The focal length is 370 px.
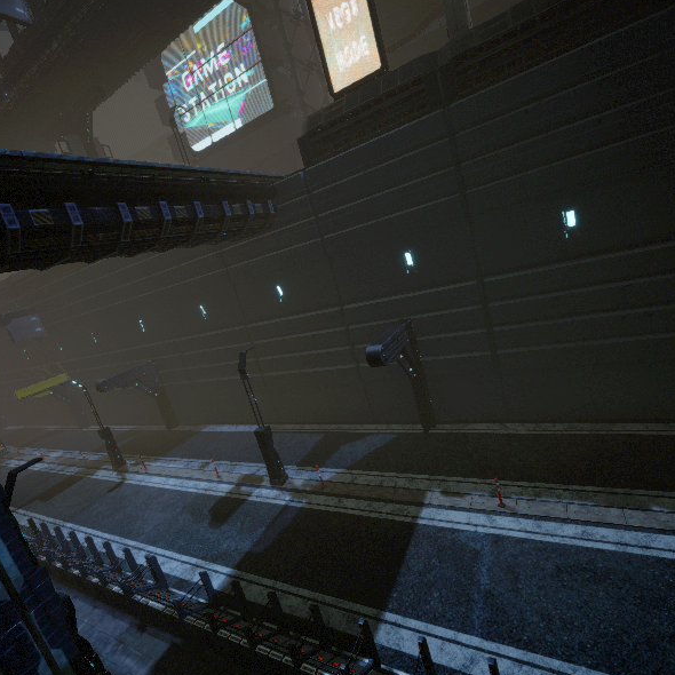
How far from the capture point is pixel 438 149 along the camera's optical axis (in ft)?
41.5

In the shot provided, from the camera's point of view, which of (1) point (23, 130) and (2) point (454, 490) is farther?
(1) point (23, 130)

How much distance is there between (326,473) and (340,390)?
14.6ft

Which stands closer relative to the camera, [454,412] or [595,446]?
[595,446]

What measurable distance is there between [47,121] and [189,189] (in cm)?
2490

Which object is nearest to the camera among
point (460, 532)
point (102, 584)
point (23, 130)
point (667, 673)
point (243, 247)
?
point (667, 673)

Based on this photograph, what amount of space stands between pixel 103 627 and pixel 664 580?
1415 centimetres

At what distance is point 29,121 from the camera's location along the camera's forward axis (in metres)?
26.2

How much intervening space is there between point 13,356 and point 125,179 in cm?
3481

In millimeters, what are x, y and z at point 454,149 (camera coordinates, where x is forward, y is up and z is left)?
(12783, 6638, -4127)

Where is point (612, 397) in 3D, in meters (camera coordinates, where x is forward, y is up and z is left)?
(12.88, -2.09, -9.65)

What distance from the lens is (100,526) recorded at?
15.7 m

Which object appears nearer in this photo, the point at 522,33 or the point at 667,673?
the point at 667,673

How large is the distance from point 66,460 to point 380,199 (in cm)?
2635

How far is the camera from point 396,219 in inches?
554

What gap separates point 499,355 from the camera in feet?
45.8

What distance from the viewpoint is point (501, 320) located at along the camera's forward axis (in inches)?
533

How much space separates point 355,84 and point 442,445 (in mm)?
14896

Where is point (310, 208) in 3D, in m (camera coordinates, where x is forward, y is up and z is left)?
(15.61, 5.53, 1.16)

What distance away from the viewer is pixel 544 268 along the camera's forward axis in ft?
40.7

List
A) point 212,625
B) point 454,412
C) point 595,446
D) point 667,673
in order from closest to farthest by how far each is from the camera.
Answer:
point 667,673
point 212,625
point 595,446
point 454,412

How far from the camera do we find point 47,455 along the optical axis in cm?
2703

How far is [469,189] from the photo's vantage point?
42.0 ft
